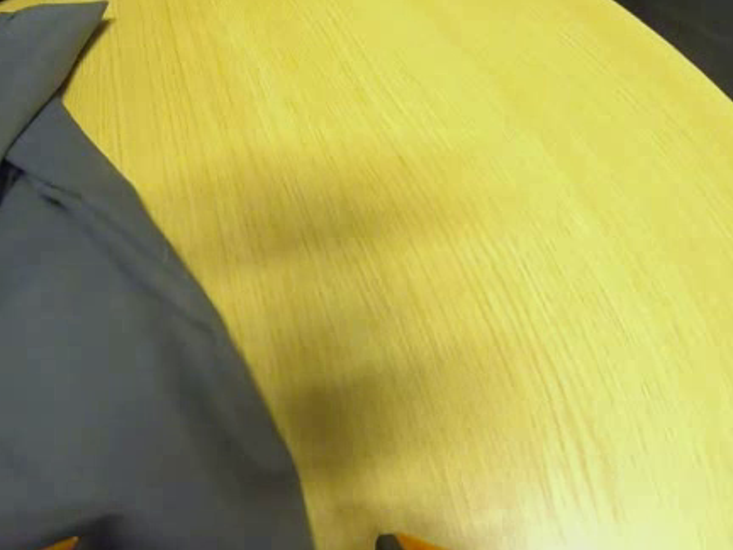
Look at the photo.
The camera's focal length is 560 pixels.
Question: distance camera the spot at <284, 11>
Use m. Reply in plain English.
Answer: The spot at <284, 11> lies at roughly 0.324m from the camera.

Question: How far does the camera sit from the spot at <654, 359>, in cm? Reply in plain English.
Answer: The camera sees the spot at <654, 359> at a depth of 18.7cm.

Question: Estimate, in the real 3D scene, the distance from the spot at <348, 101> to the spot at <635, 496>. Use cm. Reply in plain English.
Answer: Measured in 3D, the distance from the spot at <348, 101> to the spot at <635, 496> is 23.7cm.

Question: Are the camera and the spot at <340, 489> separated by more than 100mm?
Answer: yes

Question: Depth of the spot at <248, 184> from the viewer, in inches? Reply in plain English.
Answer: The spot at <248, 184> sits 9.5in from the camera.

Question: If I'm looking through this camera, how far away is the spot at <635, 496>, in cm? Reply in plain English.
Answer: In camera coordinates, the spot at <635, 496> has a depth of 16.1cm.

